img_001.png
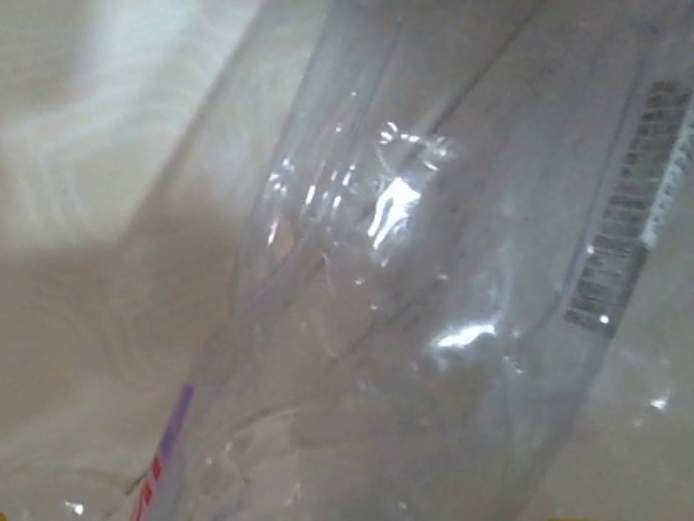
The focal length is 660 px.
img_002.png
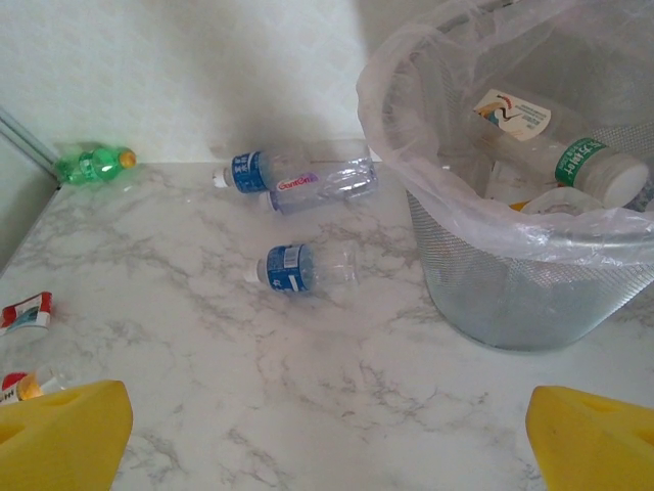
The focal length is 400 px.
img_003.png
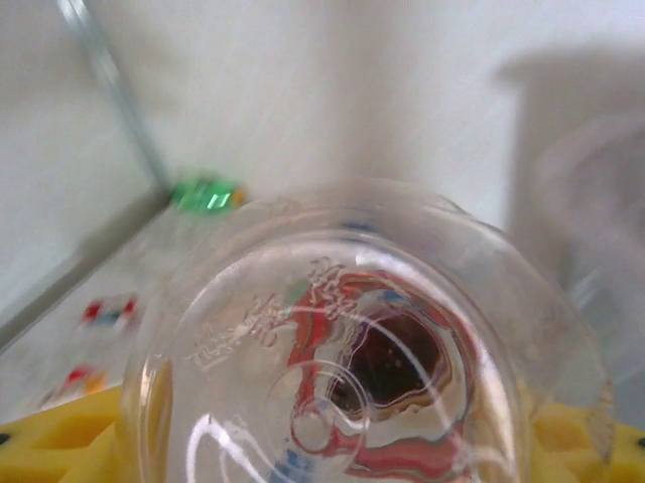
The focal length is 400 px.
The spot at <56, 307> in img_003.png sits 28 in from the camera.
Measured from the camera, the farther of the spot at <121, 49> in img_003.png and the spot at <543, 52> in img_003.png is the spot at <121, 49> in img_003.png.
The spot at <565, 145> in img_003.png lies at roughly 13 in from the camera.
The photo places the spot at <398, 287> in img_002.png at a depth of 21 in.
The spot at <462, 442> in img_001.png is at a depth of 5 in.
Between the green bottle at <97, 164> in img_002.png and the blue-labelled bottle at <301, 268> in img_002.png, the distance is 20 in.
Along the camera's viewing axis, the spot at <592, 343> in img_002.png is 18 in out.
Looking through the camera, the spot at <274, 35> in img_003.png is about 21 in away.
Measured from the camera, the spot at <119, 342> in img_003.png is 25 in away.
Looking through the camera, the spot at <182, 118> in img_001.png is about 5 in away.
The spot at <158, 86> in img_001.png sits 5 in from the camera.
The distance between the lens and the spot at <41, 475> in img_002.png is 3 in.
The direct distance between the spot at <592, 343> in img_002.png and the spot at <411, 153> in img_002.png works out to 13 in.
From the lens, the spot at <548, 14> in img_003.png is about 15 in away.
